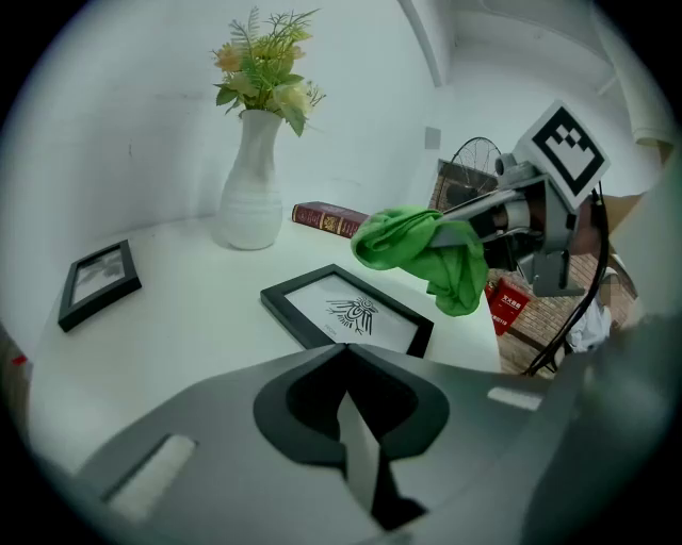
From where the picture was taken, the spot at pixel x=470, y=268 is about 13.5 centimetres away.
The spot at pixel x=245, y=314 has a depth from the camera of 13.1 centimetres.
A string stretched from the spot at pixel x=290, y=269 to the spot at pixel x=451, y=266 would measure 19.1 centimetres.
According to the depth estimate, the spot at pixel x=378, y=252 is 15.8 centimetres from the camera.
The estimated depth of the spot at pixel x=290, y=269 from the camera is 21.0 centimetres.
